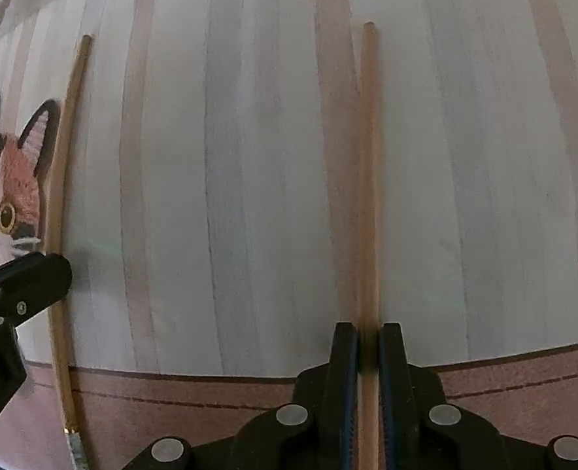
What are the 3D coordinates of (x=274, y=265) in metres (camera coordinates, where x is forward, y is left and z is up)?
(0.127, 0.004, -0.009)

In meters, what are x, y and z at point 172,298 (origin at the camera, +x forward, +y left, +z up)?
(0.137, 0.041, -0.022)

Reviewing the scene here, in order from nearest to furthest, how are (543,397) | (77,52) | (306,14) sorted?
(543,397)
(306,14)
(77,52)

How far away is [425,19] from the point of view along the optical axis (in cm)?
11.3

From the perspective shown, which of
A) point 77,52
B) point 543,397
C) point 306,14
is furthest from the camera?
point 77,52

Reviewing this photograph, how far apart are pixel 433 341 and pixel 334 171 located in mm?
60

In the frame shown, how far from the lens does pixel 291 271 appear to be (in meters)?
0.12

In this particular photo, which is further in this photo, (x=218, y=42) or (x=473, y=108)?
(x=218, y=42)

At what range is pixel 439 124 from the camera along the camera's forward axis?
11.2 centimetres

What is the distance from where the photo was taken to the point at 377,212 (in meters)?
0.12

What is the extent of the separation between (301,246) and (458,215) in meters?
0.05

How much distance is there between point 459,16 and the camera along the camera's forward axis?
4.31 inches

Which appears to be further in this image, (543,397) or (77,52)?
(77,52)

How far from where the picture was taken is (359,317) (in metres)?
0.12

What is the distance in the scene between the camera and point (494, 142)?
0.11 m

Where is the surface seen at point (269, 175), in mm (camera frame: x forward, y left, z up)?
(128, 7, 19)

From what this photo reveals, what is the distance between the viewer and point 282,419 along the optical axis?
78mm

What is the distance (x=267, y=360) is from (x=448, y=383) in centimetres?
5.8

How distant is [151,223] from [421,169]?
0.09 metres

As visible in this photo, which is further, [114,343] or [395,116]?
[114,343]

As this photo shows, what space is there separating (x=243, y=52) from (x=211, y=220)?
5.9cm

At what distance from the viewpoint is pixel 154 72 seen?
0.468 feet

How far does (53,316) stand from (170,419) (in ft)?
0.22
